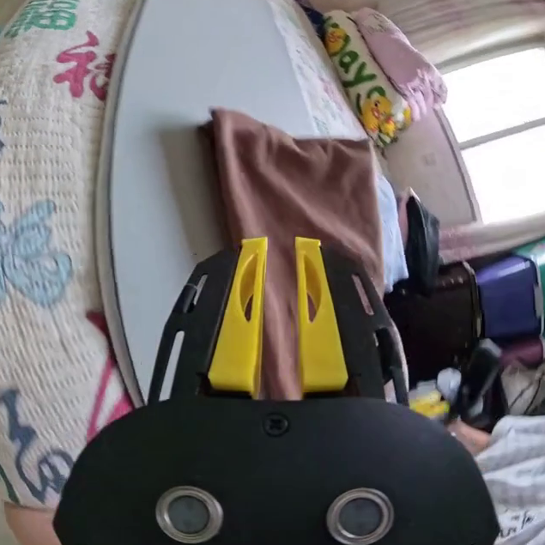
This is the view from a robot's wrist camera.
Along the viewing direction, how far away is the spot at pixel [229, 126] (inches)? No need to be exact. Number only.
8
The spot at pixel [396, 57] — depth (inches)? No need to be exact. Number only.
32
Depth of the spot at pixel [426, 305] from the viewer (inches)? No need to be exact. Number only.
38
